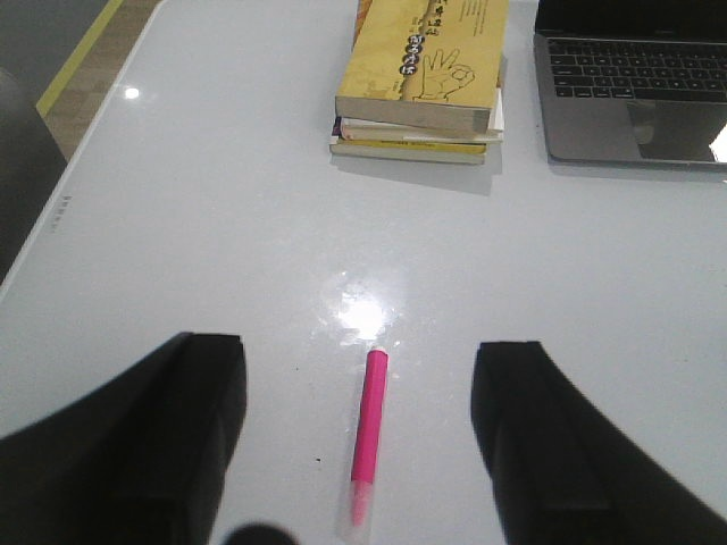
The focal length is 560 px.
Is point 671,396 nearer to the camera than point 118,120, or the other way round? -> Point 671,396.
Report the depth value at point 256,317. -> 453 mm.
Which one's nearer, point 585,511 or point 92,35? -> Point 585,511.
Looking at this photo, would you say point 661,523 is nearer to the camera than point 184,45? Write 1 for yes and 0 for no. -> 1
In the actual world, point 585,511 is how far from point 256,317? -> 400 mm.
